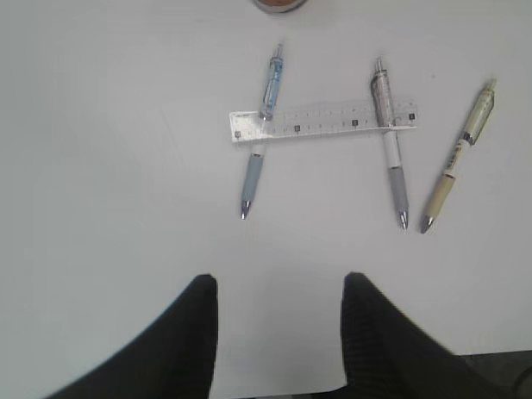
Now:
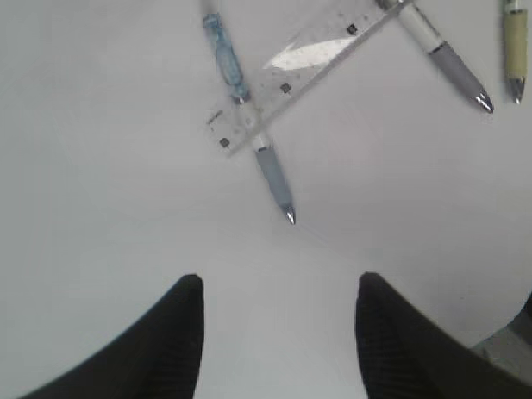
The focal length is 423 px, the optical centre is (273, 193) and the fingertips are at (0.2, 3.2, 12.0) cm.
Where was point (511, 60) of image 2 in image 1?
[431, 205]
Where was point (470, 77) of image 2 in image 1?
[404, 197]
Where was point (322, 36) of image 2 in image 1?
[336, 114]
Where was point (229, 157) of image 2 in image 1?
[234, 146]
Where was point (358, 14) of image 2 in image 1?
[363, 116]
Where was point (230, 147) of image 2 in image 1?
[239, 140]
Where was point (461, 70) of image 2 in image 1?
[401, 189]
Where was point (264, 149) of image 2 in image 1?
[257, 156]
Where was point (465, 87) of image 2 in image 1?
[398, 202]
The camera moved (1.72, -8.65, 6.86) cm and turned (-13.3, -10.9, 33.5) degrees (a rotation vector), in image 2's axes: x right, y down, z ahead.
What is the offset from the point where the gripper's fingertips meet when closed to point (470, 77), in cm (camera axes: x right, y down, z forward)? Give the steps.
Same point in image 1: (404, 197)
Lens distortion: small
Corrected for the turn = (404, 197) rotated by (13.3, 10.9, -33.5) degrees = (450, -10)
Disparity in y = -10 - 77 = -87 px
Pixels from centre = -10 - 193 = -203 px
Depth = (focal length × move down - pixels from centre × move ahead) / disparity = (423 × (-8.65) - (-203) × 6.86) / (-87) = (-3658.95 - (-1392.58)) / (-87) = -2266.37 / (-87) = 26.1 cm
Right of the camera ≈ 12.0 cm
Down from the camera ≈ -7.0 cm
From the fingertips = (right, down, depth) - fingertips = (12.0, -7.0, 26.1) - (0.2, 3.2, 12.0) = (11.8, -10.2, 14.1) cm
If I closed now, would that point be between the fingertips? no
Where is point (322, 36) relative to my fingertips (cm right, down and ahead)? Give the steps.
Same point in image 1: (336, 114)
Lens distortion: small
Corrected for the turn = (336, 114) rotated by (13.3, 10.9, -33.5) degrees = (334, -44)
Disparity in y = -44 - 36 = -80 px
Pixels from centre = -44 - 193 = -237 px
Depth = (focal length × move down - pixels from centre × move ahead) / disparity = (423 × (-8.65) - (-237) × 6.86) / (-80) = (-3658.95 - (-1625.82)) / (-80) = -2033.13 / (-80) = 25.4 cm
Right of the camera = (x - centre x) × depth / focal length = (322 - 273) × 25.4 / 423 = 2.9 cm
Down from the camera = (y - centre y) × depth / focal length = (36 - 193) × 25.4 / 423 = -9.4 cm
From the fingertips = (right, down, depth) - fingertips = (2.9, -9.4, 25.4) - (0.2, 3.2, 12.0) = (2.7, -12.6, 13.4) cm
If I closed now, would that point be between the fingertips? no
